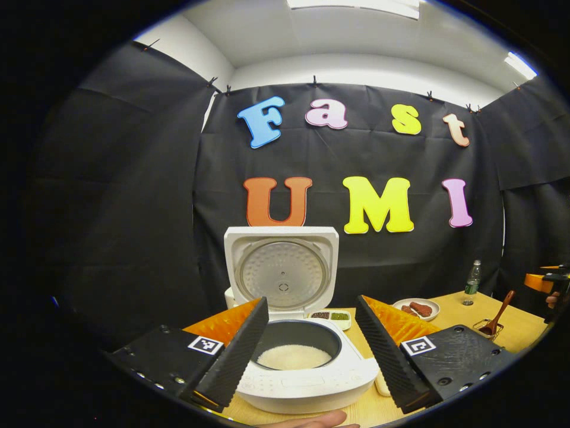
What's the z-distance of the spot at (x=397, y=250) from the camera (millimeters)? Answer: about 709 mm
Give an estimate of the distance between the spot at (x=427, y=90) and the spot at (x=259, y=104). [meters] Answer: about 1.08 m
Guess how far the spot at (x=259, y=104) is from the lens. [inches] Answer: about 35 in
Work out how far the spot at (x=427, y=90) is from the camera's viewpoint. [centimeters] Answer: about 71 cm
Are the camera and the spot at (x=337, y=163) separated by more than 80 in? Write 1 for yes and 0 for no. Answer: 0
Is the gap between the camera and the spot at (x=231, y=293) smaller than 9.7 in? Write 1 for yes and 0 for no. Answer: 0
